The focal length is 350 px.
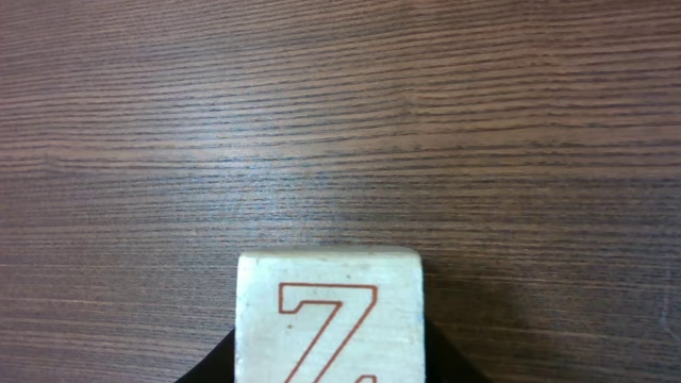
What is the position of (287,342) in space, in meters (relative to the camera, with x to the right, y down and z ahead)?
(-0.009, 0.028, 0.064)

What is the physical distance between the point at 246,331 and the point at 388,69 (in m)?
0.099

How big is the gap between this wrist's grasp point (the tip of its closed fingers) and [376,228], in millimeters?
34

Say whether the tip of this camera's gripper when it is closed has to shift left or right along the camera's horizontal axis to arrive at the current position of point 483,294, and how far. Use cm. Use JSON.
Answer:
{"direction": "right", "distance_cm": 4.5}

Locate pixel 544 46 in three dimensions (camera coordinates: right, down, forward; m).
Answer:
(0.068, -0.047, 0.112)

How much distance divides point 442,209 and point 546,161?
1.38 inches

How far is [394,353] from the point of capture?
6.3 centimetres

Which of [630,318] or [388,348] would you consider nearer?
[388,348]

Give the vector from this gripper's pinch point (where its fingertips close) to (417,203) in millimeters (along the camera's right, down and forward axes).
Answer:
(27, -30, 20)

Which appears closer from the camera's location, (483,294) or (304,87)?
(483,294)

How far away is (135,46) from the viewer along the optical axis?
0.515ft

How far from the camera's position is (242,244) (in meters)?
0.129

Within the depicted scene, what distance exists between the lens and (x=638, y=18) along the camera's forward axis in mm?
106

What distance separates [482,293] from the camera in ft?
0.349

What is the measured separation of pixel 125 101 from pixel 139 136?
2.0 centimetres

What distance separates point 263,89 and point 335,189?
0.166 ft

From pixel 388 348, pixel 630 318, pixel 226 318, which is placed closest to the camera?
pixel 388 348

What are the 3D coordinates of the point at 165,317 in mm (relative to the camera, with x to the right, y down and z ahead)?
(-67, 50, 134)

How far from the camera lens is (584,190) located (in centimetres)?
10.3

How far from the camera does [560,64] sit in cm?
11.0

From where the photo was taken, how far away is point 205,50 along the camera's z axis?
14.6 centimetres

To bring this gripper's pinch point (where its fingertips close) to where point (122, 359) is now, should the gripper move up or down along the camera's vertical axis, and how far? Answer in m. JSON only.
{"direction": "down", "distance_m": 0.032}

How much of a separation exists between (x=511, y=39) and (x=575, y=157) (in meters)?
0.044

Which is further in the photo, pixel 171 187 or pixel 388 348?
pixel 171 187

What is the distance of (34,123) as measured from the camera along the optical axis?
167mm

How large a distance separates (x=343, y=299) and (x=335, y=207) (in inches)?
2.36

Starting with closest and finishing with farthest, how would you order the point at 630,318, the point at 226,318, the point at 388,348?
the point at 388,348 < the point at 630,318 < the point at 226,318
